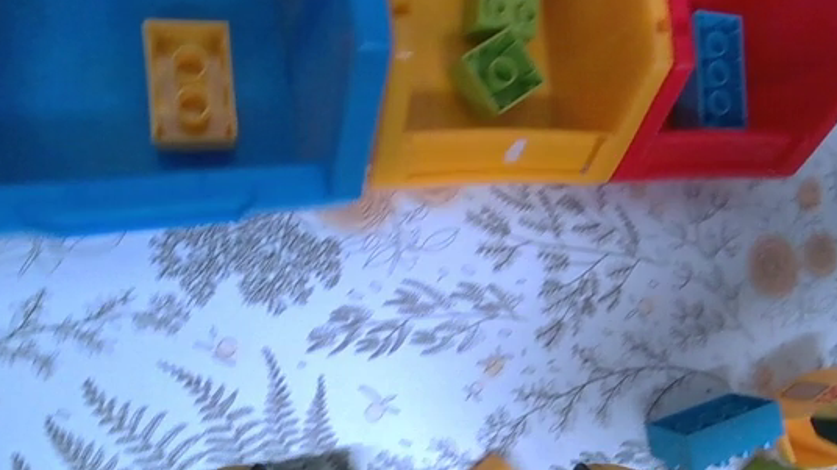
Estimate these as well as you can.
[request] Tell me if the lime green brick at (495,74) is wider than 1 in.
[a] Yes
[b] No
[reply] [a] Yes
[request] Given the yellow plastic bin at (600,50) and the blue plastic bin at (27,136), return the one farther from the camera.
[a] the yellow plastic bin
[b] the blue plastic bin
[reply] [a] the yellow plastic bin
